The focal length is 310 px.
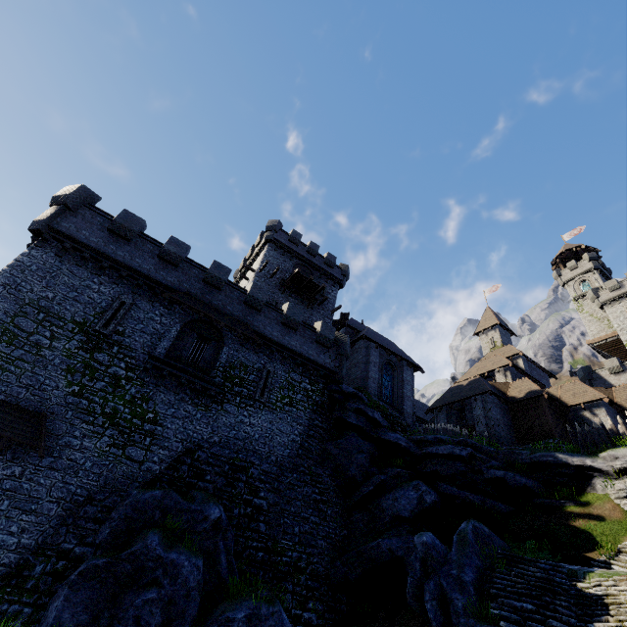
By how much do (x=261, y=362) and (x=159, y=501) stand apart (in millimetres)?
9569

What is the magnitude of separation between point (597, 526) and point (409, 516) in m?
8.94

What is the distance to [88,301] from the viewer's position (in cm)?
1658

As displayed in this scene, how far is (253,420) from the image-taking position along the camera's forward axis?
60.4ft

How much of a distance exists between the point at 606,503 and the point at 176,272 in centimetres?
2722

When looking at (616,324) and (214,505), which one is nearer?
(214,505)

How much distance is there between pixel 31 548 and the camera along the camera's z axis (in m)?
11.5

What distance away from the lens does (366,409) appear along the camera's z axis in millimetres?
21391

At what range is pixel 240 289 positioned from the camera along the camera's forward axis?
2189cm

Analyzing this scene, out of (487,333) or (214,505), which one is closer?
(214,505)

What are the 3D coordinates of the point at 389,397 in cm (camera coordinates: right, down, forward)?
(620, 684, 2559)

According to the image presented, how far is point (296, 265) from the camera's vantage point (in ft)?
117

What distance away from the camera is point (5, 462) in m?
12.2

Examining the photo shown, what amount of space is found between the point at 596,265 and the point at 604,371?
25.0 meters

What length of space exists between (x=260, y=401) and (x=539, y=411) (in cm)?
2390

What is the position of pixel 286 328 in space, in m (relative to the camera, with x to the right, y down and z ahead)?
(-1.94, 1.09, 22.55)

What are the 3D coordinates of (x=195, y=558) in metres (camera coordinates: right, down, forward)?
(-4.10, 8.51, 10.88)

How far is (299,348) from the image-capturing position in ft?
73.3

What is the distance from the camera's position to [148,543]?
10570 mm

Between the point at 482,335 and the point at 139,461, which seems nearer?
the point at 139,461

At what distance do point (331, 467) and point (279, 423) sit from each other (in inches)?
164

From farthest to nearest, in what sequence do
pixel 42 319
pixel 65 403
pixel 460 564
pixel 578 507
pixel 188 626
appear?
1. pixel 578 507
2. pixel 42 319
3. pixel 65 403
4. pixel 460 564
5. pixel 188 626

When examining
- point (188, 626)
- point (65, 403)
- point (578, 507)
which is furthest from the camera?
point (578, 507)
